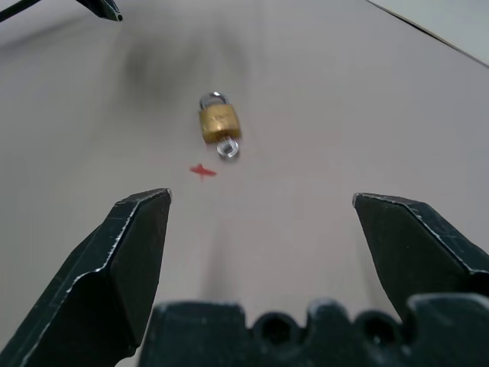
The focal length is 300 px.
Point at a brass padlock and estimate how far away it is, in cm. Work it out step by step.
Pixel: (219, 122)
Edge pixels: (200, 120), (235, 113)
Size in pixels = √((235 - 200)² + (120 - 113)²) = 36 px
Actual size ≈ 2.3 cm
Distance = focal length · actual size / size in pixels = 300 · 2.3 / 36 = 19.2 cm
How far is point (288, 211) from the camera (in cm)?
16.6
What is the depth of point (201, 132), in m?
0.211
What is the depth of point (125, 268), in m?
0.063
